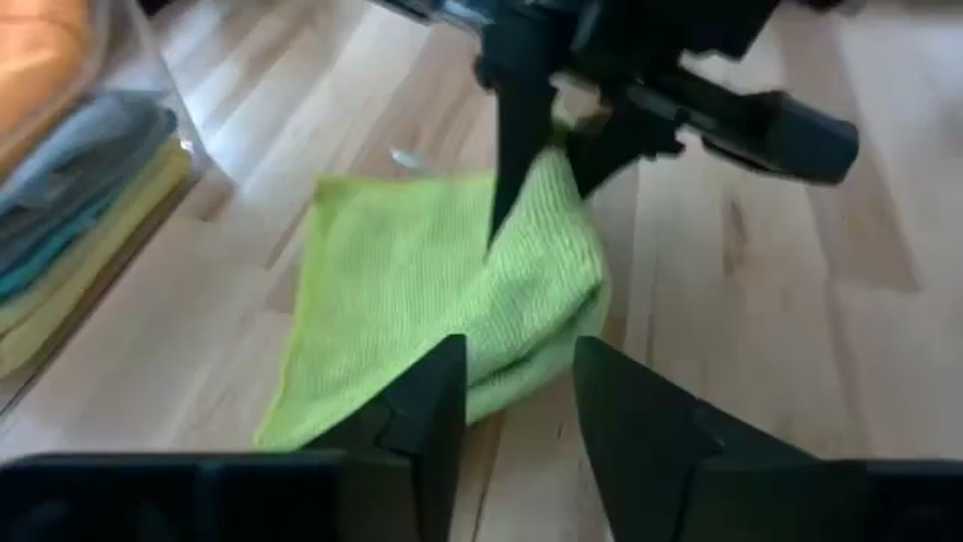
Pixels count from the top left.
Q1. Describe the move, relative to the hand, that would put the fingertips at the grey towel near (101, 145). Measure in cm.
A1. 19 cm to the left, 4 cm up, 14 cm forward

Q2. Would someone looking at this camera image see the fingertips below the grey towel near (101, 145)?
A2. yes

